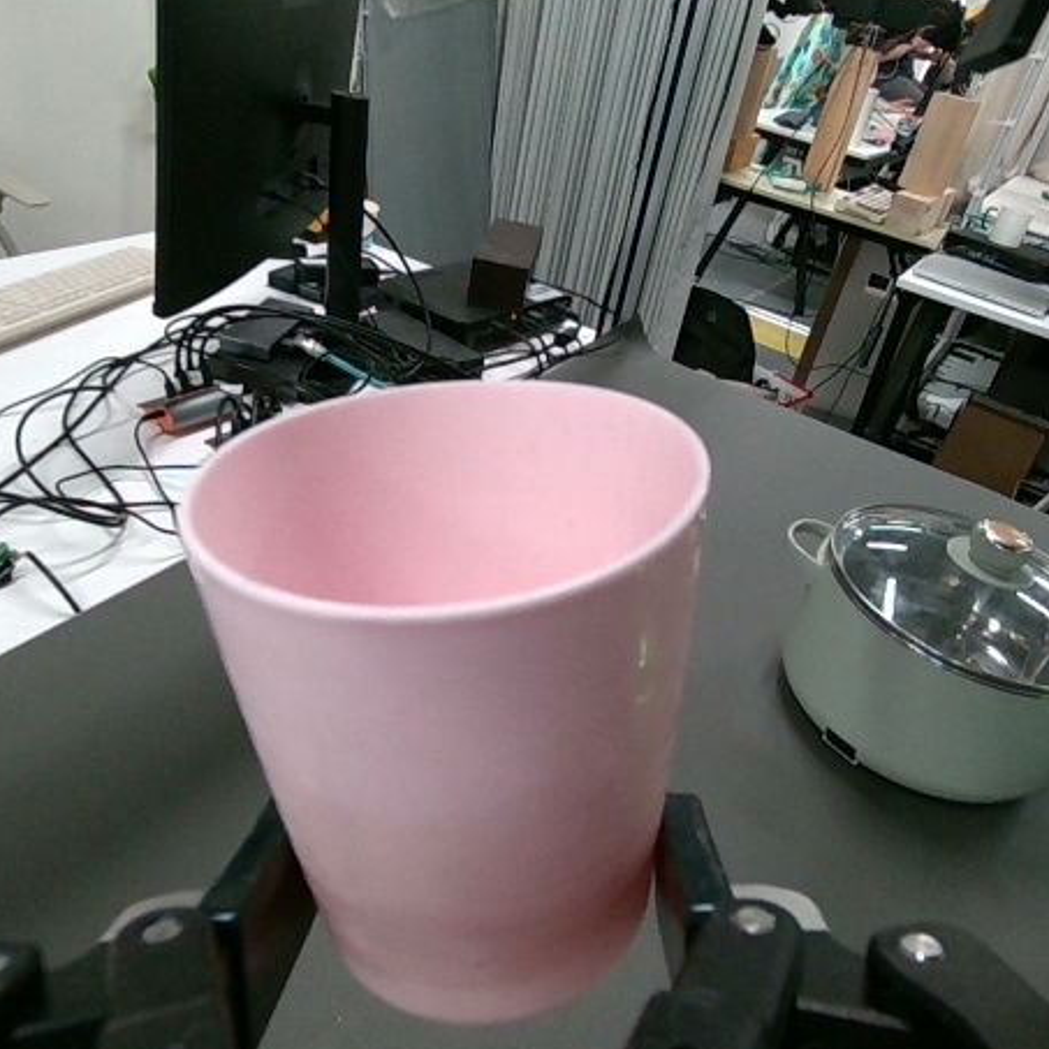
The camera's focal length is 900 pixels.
Q: Compared to 3 cm, is the cup at pixel (445,573) wider?
Options: No | Yes
A: Yes
Q: Let me know the length of the cup at pixel (445,573).
Options: 5.1 cm | 9.1 cm
A: 9.1 cm
